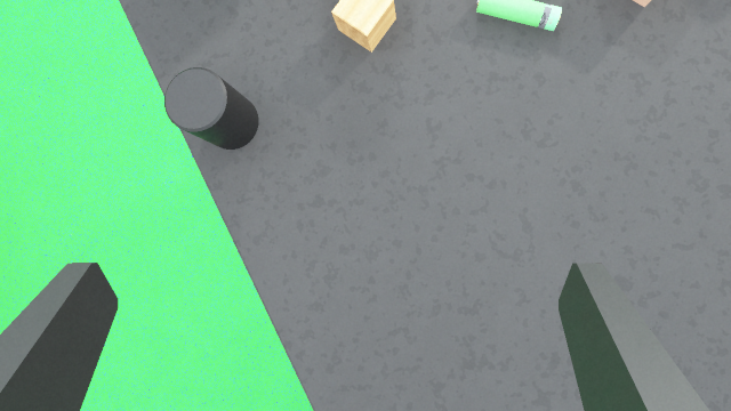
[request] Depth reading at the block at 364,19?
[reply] roughly 30.9 centimeters
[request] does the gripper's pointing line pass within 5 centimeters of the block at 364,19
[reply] yes
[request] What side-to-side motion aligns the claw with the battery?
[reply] right 9.9 centimeters
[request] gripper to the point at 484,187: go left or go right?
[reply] right
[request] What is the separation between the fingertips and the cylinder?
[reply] roughly 20.6 centimeters
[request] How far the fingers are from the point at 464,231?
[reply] roughly 22.2 centimeters
